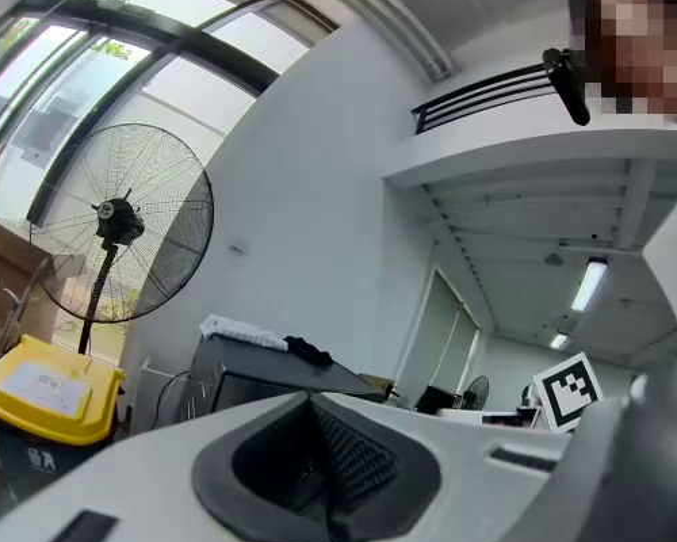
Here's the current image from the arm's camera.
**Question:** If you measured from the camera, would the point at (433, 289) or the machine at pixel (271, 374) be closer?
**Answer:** The machine at pixel (271, 374), it seems.

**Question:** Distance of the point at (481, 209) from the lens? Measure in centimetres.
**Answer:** 190.3 centimetres.

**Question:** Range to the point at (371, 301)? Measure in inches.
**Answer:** The point at (371, 301) sits about 67.6 inches away.

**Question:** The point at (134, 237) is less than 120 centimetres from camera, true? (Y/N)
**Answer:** Y

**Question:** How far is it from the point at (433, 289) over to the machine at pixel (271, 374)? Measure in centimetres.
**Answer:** approx 276.5 centimetres

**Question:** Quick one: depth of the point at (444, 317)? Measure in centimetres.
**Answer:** Somewhere near 310.7 centimetres.

